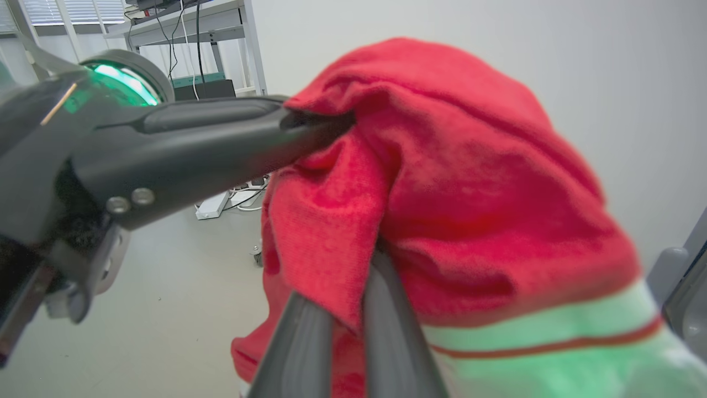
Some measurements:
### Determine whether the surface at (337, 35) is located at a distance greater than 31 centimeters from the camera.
yep

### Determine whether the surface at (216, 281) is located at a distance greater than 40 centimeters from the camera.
yep

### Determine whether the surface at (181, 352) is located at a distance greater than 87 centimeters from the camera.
nope

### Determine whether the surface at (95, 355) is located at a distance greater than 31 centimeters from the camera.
yep

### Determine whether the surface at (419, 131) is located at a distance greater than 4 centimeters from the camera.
yep

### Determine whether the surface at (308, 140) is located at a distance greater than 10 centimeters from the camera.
nope

